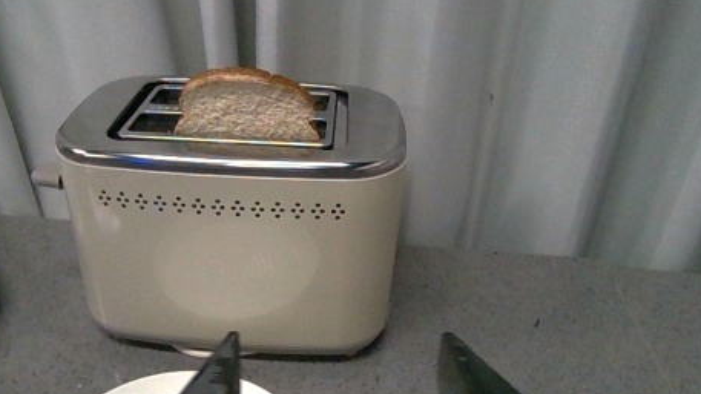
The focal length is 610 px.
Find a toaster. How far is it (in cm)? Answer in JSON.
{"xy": [264, 241], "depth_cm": 42.4}
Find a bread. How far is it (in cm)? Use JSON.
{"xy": [226, 103], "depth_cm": 41.1}
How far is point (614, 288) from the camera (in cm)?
57.1
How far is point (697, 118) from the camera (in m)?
0.542
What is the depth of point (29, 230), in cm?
66.3
